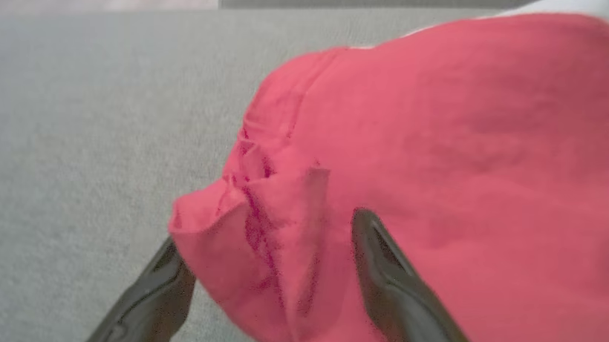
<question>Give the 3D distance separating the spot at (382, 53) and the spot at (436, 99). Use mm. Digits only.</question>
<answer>31</answer>
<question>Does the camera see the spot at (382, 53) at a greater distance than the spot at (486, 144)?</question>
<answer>yes</answer>
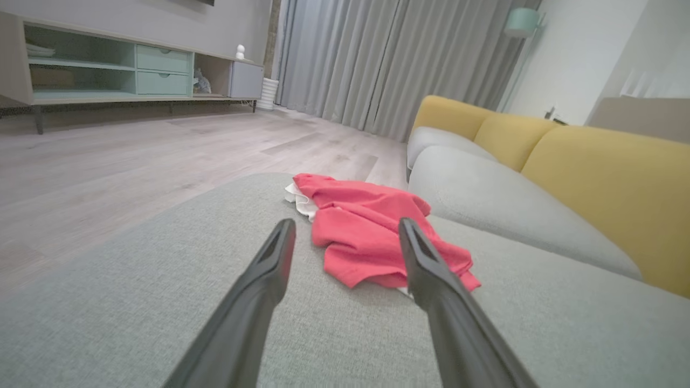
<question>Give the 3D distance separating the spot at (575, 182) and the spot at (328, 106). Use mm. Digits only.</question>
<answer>3132</answer>
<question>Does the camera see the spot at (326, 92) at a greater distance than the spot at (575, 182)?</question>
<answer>yes</answer>
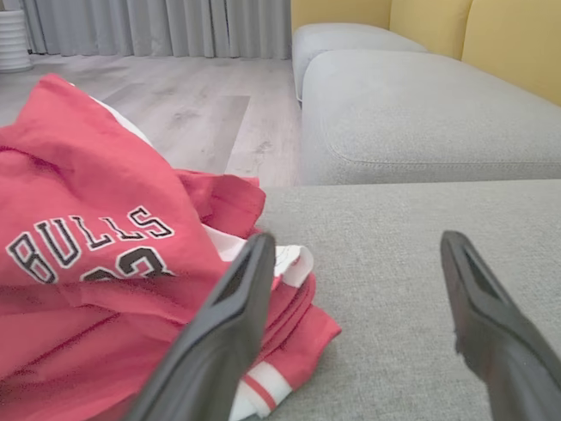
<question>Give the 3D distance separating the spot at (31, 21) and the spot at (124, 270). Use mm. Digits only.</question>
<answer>3949</answer>
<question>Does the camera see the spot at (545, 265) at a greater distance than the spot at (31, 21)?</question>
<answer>no</answer>
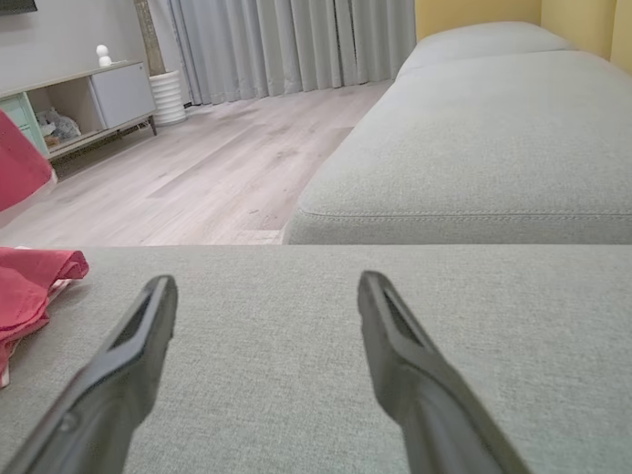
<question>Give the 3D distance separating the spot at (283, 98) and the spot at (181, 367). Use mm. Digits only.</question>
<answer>3427</answer>
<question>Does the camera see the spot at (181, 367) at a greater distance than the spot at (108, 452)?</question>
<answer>yes</answer>
